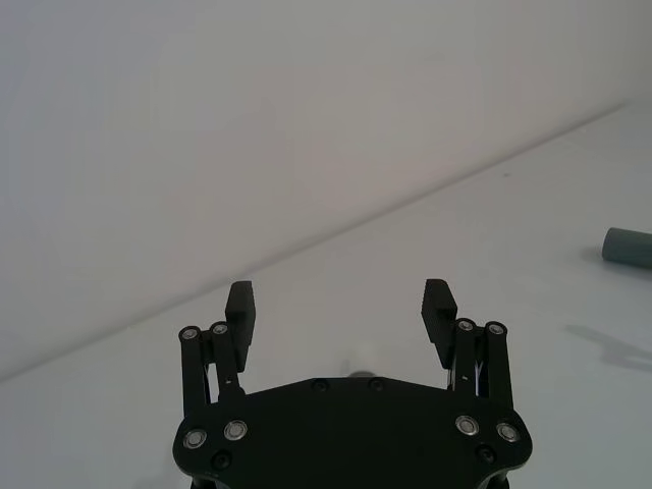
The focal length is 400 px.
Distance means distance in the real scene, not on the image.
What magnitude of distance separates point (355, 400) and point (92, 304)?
343 millimetres

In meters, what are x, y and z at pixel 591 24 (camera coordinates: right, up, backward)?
(0.376, 0.312, -0.560)

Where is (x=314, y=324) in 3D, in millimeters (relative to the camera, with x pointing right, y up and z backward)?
(-10, -73, -373)

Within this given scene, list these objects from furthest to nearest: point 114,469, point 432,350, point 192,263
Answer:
point 192,263, point 432,350, point 114,469

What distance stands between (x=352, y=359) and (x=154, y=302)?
210 millimetres

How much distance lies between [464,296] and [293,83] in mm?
251

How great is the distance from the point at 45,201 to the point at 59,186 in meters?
0.016

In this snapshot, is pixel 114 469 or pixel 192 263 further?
pixel 192 263

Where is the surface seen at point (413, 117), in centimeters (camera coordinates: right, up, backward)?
(10.2, 14.9, -46.3)

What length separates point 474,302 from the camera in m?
0.366

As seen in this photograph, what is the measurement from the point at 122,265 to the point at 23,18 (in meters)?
0.198

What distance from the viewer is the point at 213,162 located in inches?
14.17

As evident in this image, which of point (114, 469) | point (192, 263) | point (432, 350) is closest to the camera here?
point (114, 469)

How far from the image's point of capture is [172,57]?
30.2cm

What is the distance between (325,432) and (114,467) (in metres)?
0.250

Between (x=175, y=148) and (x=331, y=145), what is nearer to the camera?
(x=175, y=148)

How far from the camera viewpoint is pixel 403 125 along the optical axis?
46.0 centimetres

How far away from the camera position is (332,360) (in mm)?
332

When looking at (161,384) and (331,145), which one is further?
(331,145)

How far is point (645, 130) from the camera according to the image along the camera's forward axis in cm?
63.5

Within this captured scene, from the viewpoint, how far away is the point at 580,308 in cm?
34.2

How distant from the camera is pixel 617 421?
25.4cm

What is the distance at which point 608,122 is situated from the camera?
0.676 meters
